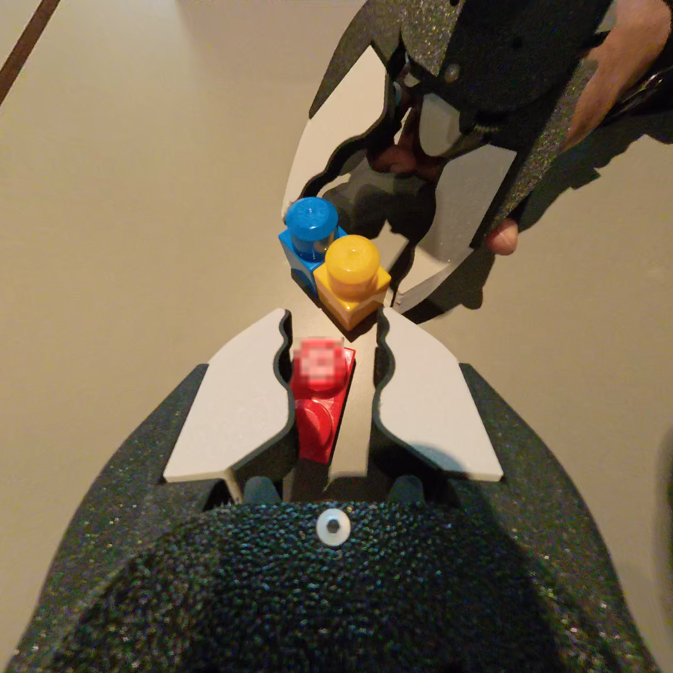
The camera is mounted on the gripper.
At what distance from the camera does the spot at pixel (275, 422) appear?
0.074m

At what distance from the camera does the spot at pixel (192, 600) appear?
0.042m

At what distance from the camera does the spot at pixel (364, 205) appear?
0.210m

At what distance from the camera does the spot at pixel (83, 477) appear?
0.166m

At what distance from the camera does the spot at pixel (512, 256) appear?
0.195m

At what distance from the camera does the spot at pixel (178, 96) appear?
0.246m

